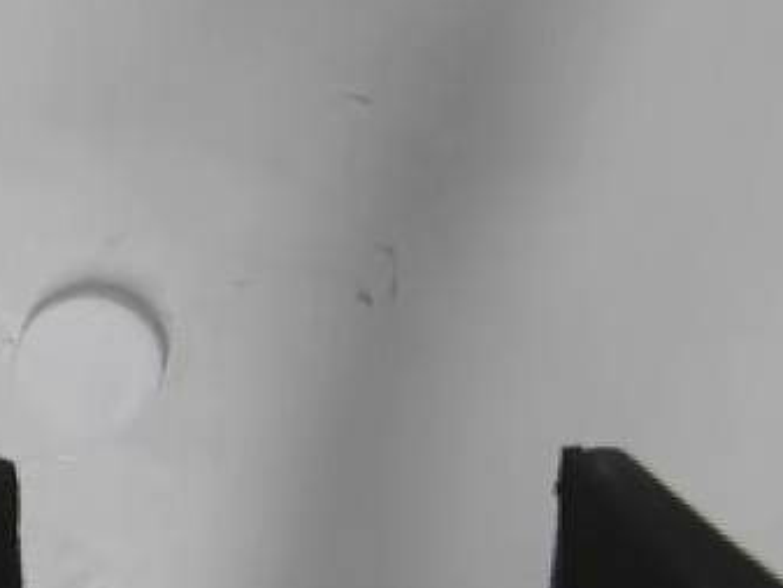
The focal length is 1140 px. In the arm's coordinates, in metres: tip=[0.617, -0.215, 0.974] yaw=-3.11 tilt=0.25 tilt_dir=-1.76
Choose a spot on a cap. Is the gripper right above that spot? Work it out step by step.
Cap: at (94, 352)
Going straight down, the gripper lands at: (242, 265)
Offset right in the image: about -0.040 m
Offset up in the image: about -0.023 m
Image right, in the arm's axes = (cos(yaw), sin(yaw)) = (cos(-3.11), sin(-3.11)) = (-1.000, -0.032)
Image up, in the arm's axes = (-sin(yaw), cos(yaw)) = (0.032, -1.000)
Move = offset right * image right + offset up * image up = -0.040 * (-1.000, -0.032) + (-0.023) * (0.032, -1.000) = (0.039, 0.024) m
Goal = tip + move = (0.617, -0.215) + (0.039, 0.024) = (0.656, -0.191) m
Length of the move = sqrt(0.039^2 + 0.024^2) = 0.046 m
Lined up (within 0.02 m)? 0.046 >= 0.02, so no
